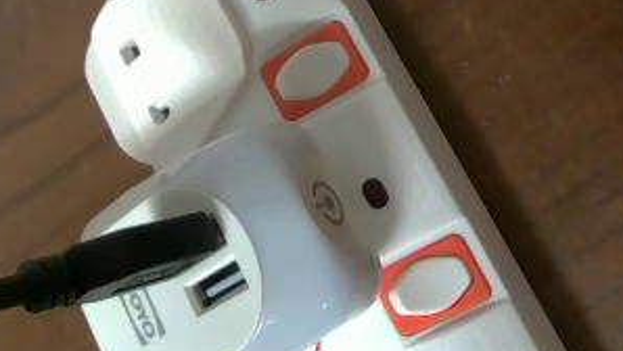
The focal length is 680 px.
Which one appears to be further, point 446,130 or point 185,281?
point 446,130

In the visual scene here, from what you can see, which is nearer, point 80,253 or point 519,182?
point 80,253

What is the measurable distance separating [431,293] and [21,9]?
173mm

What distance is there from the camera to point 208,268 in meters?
0.13

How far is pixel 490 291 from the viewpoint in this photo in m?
0.14

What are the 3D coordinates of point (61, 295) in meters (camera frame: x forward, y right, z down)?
(0.103, -0.040, 0.019)

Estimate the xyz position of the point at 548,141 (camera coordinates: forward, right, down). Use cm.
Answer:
(15.5, 5.2, -0.7)

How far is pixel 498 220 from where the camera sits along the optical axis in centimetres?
16.2

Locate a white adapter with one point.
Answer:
(249,276)

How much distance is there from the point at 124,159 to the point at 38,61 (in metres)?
0.05

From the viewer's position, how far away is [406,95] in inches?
6.12

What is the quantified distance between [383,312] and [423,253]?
1.6 centimetres

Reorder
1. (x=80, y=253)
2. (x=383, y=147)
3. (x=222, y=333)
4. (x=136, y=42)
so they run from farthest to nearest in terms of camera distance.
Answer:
(x=136, y=42)
(x=383, y=147)
(x=222, y=333)
(x=80, y=253)

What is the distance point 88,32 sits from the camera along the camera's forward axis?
0.712 feet

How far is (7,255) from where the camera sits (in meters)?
0.25

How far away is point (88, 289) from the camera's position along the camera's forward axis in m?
0.10

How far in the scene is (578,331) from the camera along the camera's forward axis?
0.510 ft

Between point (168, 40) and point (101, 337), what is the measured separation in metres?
0.07
